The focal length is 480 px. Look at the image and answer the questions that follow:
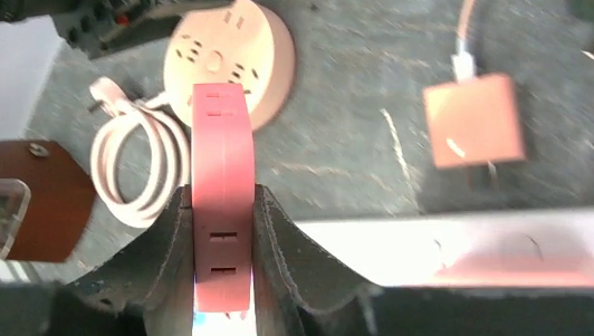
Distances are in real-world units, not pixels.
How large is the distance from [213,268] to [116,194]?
12.63 inches

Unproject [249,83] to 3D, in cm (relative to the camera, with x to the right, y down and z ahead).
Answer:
(-3.2, -5.7, 32.3)

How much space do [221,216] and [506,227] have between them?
0.168 m

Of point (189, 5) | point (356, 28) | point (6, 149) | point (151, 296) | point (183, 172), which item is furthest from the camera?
point (6, 149)

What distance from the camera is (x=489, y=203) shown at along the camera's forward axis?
27.6 centimetres

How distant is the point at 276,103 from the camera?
1.092ft

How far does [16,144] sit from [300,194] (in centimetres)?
29.3

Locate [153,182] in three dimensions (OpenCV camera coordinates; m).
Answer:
(-0.120, 0.012, 0.393)

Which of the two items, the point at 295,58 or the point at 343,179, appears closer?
the point at 343,179

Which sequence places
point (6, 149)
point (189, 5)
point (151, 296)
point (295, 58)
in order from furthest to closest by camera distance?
point (6, 149)
point (295, 58)
point (189, 5)
point (151, 296)

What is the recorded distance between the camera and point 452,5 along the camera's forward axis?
0.948 ft

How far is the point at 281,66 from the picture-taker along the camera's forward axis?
0.323 m

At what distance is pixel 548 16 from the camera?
0.870ft

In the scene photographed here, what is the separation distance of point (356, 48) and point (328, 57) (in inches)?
0.79

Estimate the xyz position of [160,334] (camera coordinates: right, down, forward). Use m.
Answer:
(-0.016, 0.020, 0.057)

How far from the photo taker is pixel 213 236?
126 millimetres

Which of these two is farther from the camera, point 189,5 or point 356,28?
point 356,28

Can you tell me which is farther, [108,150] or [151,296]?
[108,150]

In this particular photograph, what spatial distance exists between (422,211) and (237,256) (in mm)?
187

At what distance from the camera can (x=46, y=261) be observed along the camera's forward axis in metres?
0.441

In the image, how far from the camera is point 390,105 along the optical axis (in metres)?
0.305

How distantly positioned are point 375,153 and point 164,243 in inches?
8.91

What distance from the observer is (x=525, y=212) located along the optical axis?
268mm
